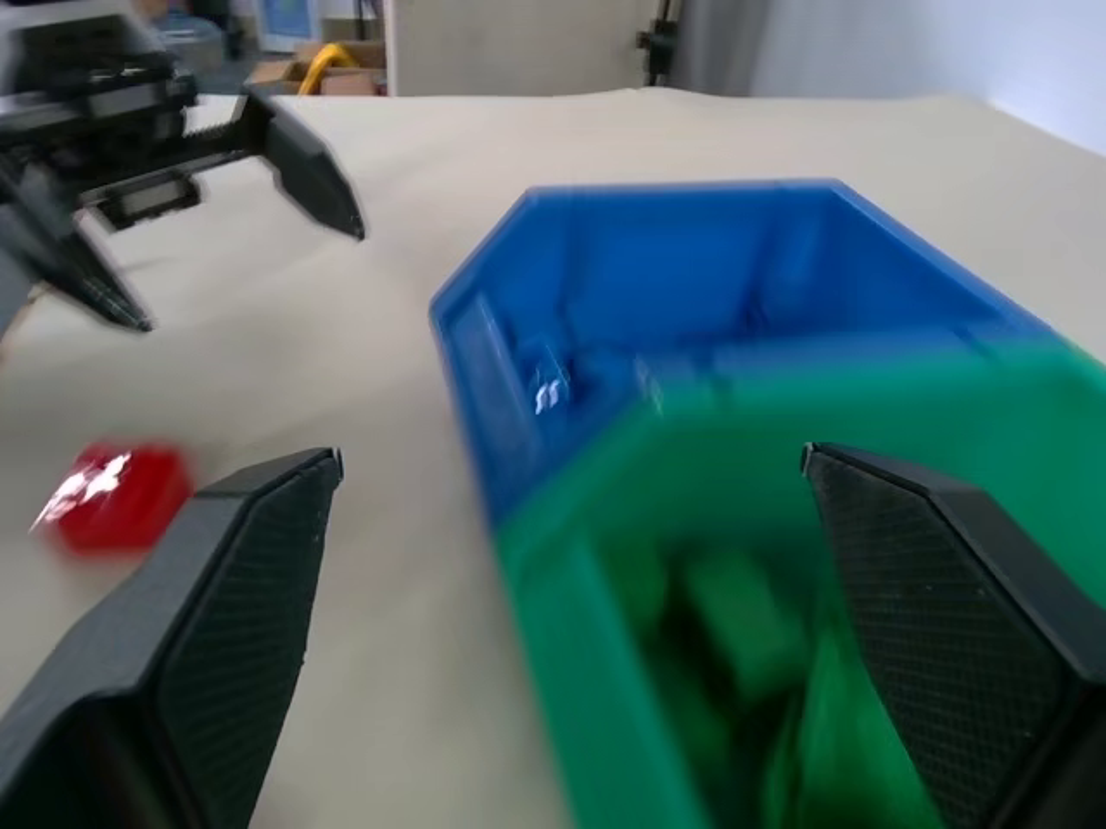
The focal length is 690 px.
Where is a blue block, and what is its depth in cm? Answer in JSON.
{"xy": [600, 289], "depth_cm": 28.4}
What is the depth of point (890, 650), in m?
0.079
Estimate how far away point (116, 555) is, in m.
0.216
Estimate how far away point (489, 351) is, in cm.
23.9
